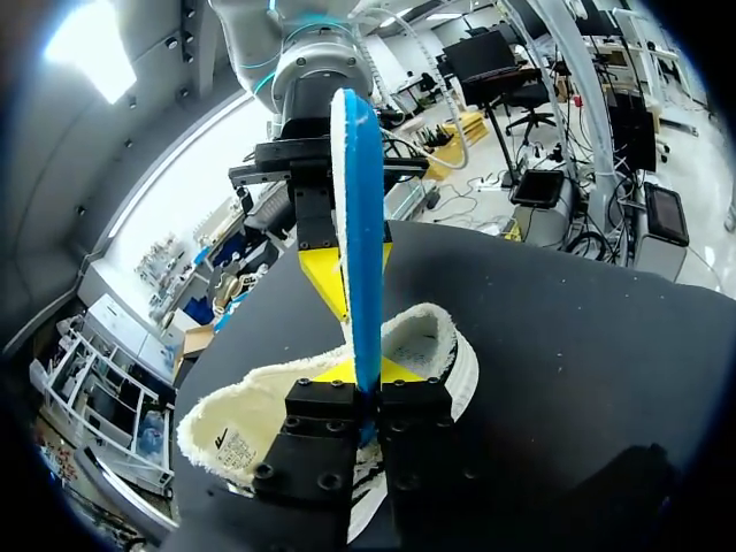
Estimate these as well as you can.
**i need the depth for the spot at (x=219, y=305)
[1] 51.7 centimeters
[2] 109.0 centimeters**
[2]

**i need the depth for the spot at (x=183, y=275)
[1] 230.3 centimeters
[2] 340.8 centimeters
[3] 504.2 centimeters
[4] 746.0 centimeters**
[2]

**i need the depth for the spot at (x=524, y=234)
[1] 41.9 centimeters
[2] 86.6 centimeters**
[2]

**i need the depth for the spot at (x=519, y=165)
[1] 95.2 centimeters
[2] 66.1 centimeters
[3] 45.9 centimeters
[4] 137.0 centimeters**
[4]

